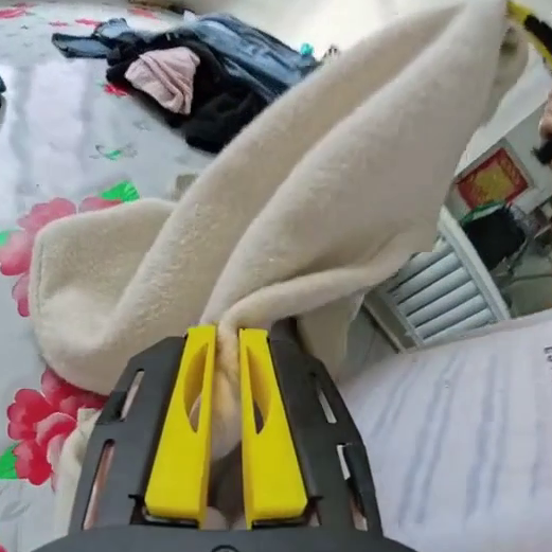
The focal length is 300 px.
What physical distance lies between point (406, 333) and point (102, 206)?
1.986m

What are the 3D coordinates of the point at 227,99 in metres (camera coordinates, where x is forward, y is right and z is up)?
(0.586, -0.092, 0.385)

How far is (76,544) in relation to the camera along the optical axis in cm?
3.3

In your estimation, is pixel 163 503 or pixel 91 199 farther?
pixel 91 199

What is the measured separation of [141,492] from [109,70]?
30.88 inches

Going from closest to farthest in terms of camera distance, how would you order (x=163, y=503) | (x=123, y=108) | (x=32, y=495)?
(x=163, y=503)
(x=32, y=495)
(x=123, y=108)

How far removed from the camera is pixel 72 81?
0.472 metres

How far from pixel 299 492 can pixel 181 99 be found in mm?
638

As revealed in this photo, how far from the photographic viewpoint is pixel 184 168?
1.577ft

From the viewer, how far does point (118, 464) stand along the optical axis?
0.056m

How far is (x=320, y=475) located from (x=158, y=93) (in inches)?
25.54

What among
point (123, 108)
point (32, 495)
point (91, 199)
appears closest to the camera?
point (32, 495)

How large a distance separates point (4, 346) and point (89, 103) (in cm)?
49.2

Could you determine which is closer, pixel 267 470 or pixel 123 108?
pixel 267 470

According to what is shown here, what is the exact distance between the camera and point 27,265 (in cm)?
24.6

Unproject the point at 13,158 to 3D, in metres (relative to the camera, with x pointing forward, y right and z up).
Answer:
(0.302, -0.358, 0.187)

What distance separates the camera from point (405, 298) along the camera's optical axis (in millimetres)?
1849

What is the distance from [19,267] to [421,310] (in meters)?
1.998

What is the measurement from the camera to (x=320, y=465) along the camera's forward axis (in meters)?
0.065

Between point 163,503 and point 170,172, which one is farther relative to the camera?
point 170,172

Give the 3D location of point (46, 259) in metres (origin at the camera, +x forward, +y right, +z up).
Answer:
(0.235, -0.220, 0.025)

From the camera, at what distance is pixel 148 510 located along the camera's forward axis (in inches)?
1.96

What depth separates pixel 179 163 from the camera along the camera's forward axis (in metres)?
0.484
